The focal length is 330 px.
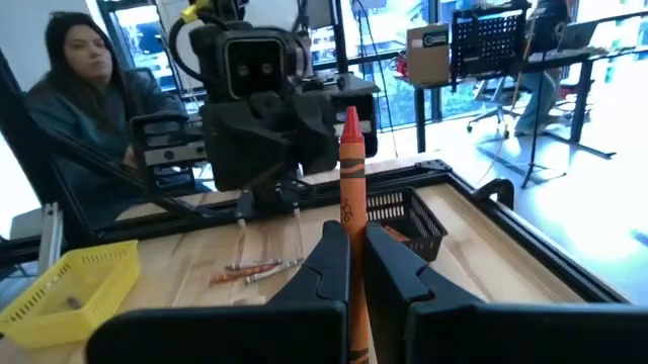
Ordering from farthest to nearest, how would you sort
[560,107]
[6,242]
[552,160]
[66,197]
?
[560,107] > [552,160] > [6,242] > [66,197]

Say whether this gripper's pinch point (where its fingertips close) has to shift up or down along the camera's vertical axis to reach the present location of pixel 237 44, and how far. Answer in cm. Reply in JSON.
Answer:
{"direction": "up", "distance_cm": 12.0}

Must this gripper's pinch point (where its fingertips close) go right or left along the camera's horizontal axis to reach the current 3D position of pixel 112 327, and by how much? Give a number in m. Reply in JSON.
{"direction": "left", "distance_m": 0.034}

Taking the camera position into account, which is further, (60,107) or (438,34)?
(438,34)

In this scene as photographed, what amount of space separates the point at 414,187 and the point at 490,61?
185.2 centimetres

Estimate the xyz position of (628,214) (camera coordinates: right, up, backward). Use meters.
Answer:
(1.743, -0.192, -1.904)

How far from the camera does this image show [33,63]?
8.252 feet

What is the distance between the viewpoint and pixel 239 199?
67.4cm

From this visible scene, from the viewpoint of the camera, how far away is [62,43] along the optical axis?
1138 mm

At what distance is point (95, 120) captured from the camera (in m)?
1.188

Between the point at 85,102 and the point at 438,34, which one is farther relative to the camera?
the point at 438,34

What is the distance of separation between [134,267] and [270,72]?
421 mm

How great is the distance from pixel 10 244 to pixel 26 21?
9.193ft

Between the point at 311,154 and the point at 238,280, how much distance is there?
1.118 ft

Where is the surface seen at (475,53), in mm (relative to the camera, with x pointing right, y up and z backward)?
(918, 817, -2065)

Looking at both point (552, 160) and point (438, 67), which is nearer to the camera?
point (438, 67)

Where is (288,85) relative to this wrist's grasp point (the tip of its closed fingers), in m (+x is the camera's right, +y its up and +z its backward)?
(-0.045, 0.097, -0.157)

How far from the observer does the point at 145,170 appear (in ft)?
0.707

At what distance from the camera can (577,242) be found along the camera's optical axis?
5.767 feet

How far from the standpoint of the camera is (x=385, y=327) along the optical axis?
74 mm

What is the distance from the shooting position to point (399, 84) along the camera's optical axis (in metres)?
3.124

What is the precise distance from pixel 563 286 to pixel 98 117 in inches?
56.67

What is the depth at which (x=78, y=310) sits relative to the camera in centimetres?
38.8

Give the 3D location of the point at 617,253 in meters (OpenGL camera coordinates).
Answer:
(1.444, -0.358, -1.638)

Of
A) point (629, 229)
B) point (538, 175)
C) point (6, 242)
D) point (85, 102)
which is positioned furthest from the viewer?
point (538, 175)

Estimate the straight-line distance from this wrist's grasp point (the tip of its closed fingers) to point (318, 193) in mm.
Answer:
582

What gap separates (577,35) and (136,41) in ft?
12.041
